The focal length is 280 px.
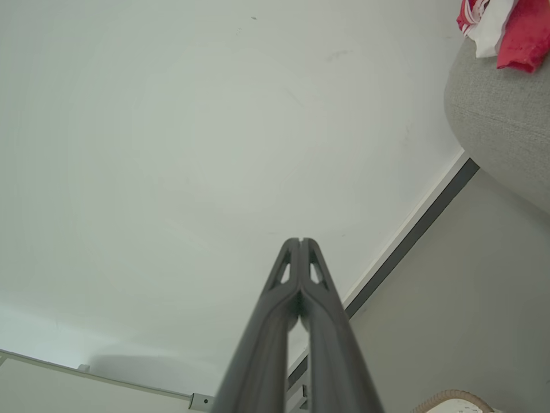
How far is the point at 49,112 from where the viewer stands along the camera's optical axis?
0.609 meters

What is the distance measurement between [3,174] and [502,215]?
1.090 m

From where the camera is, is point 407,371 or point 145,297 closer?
point 407,371

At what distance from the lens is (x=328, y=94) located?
0.576m

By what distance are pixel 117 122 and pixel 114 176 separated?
126 millimetres

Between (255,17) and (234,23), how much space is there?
4.1cm

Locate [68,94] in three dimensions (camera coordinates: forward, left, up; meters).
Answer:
(0.593, 0.402, 0.218)

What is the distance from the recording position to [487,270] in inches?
20.37

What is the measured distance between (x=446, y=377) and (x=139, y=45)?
870 mm

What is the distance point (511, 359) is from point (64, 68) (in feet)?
3.145

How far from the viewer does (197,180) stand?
0.675m

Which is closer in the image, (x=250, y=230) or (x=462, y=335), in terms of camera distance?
(x=462, y=335)

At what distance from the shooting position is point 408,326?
655 millimetres

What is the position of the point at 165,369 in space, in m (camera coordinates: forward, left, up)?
(1.041, 0.412, -0.612)

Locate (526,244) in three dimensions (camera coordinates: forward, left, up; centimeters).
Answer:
(46.2, -46.5, -6.8)

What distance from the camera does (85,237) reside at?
2.483 ft

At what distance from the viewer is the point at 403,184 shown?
0.662 m

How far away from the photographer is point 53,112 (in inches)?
23.99

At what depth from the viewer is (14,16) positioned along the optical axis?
53.0 cm

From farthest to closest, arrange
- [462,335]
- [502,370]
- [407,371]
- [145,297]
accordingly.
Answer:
[145,297], [407,371], [462,335], [502,370]

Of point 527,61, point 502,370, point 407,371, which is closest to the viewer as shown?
point 527,61

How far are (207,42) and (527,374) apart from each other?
2.583ft

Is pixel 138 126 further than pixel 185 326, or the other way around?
pixel 185 326
